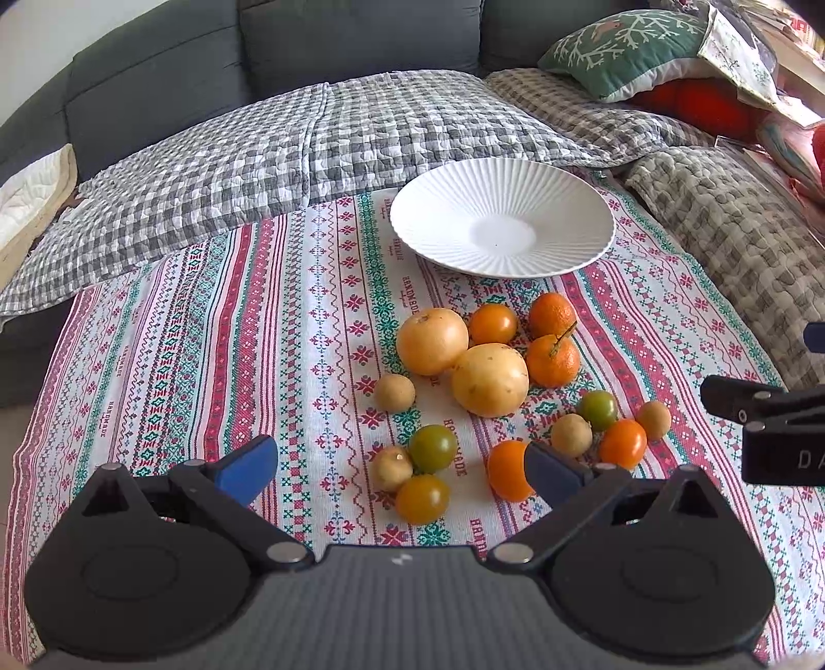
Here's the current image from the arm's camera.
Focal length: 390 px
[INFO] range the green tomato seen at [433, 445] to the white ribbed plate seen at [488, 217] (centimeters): 26
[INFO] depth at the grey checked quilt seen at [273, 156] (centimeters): 43
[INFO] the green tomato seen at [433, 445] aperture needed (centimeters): 3
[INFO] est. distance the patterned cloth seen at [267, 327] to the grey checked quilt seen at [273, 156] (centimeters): 26
